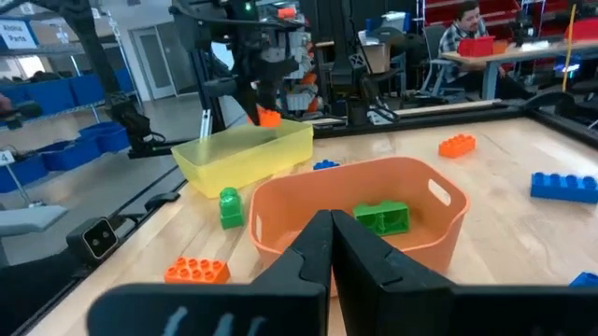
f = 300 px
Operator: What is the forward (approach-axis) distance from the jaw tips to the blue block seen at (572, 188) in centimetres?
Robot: 23.3 cm
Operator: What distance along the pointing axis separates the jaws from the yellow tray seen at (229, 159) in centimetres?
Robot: 39.9 cm
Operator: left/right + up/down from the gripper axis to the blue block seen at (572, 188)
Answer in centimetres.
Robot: 31.6 cm right, 9.2 cm down
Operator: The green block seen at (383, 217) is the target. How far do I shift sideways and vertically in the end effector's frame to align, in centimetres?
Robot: 8.7 cm right, 12.2 cm down
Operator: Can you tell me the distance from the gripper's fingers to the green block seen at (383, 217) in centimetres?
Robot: 26.1 cm
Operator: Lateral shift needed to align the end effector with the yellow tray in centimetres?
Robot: 13.4 cm left
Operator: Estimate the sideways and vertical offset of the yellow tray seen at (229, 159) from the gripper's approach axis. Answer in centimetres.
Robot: 13.4 cm left, 11.2 cm down
